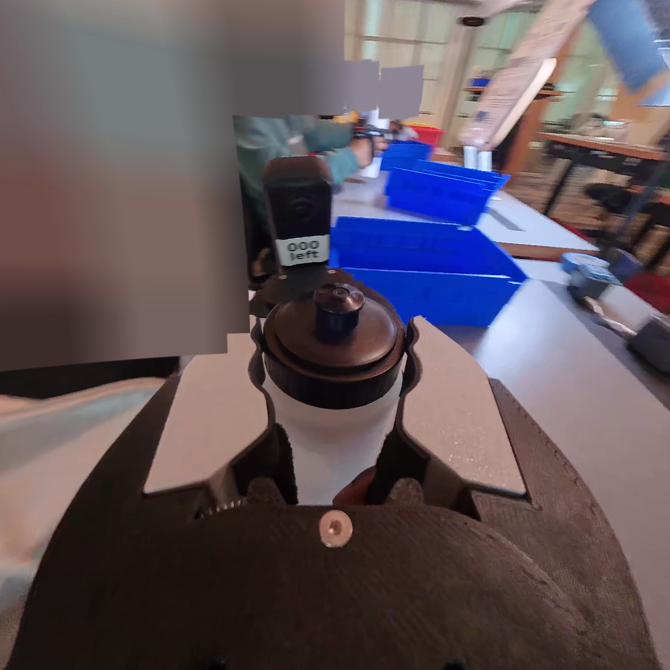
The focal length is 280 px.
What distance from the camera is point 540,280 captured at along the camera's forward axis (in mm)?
626

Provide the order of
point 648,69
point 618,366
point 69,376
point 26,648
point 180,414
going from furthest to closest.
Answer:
point 648,69
point 618,366
point 69,376
point 180,414
point 26,648

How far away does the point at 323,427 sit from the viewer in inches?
11.95

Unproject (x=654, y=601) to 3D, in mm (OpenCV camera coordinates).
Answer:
(254, 212, 223)

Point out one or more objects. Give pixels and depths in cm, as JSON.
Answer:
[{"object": "ribbed black screw lid", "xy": [332, 362], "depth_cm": 11.0}]

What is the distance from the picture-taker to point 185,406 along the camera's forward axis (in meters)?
0.078

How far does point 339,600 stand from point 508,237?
856mm

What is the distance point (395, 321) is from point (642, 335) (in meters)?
0.554

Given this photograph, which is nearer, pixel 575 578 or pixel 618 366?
pixel 575 578

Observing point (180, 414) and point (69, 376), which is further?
point (69, 376)

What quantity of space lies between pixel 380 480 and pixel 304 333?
0.661 feet

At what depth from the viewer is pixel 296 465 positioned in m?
0.281

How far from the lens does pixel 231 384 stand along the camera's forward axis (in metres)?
0.086

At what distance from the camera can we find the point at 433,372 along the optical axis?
0.092 m

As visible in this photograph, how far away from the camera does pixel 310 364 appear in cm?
11.1

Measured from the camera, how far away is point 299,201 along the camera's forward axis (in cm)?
18.1

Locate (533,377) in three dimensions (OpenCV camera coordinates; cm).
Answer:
(28.3, 6.0, 40.0)

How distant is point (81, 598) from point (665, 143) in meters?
3.775
